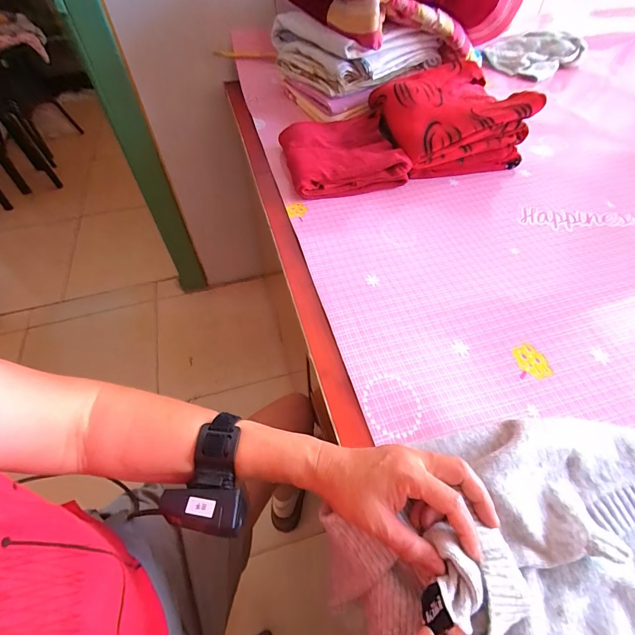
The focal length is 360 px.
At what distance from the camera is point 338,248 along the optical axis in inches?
21.72

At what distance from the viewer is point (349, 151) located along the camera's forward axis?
64.2cm

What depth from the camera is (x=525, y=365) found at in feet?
1.390

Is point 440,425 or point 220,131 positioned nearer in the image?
point 440,425

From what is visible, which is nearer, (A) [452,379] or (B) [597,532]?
(B) [597,532]

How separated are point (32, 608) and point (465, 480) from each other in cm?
30.4

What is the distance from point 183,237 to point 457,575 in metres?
1.493

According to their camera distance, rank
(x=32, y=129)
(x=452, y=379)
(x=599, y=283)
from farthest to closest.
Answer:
(x=32, y=129) > (x=599, y=283) > (x=452, y=379)

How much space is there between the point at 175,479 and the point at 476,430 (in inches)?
11.60

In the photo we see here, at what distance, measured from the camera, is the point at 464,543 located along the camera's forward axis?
0.876 feet

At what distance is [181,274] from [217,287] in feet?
0.574

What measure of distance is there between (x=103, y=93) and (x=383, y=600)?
4.576ft

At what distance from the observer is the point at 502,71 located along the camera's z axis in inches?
37.57

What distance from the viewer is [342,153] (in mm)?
637

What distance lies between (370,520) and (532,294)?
0.376m

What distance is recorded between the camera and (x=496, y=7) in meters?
0.714

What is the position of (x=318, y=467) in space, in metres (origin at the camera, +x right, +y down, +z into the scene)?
(0.001, 0.129, 0.304)

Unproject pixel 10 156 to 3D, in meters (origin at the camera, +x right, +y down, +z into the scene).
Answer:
(-1.684, -0.884, 1.955)

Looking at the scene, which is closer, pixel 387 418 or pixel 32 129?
pixel 387 418

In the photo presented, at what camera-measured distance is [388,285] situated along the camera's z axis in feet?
1.652

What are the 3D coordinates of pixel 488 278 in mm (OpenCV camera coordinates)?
(245, -56, 509)

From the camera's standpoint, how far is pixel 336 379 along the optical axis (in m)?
0.412

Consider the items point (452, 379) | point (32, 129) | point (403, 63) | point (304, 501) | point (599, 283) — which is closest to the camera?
point (452, 379)
